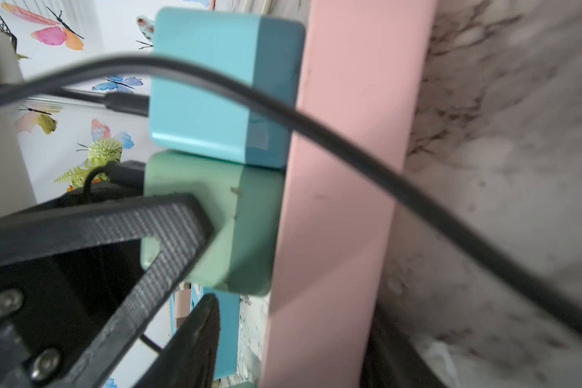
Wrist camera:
The teal charger at (246, 45) sideways from the fingers: how far? Measure in meters. Left by 0.009 m
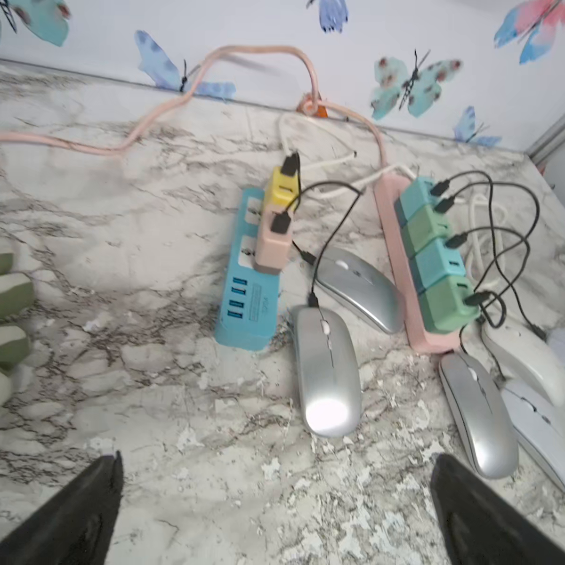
The wireless mouse at (357, 285) sideways from the fingers: how far? Measure in meters. Right by 0.094 m
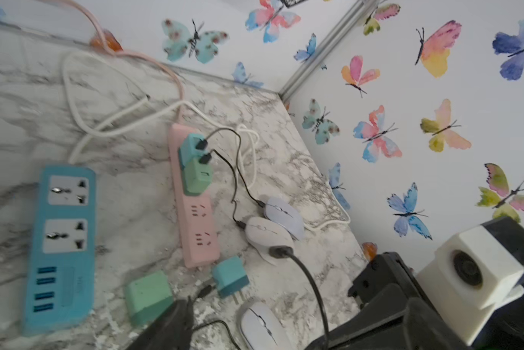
The blue power strip at (59, 291) sideways from the fingers: how far? Measure in meters. Left by 0.222 m
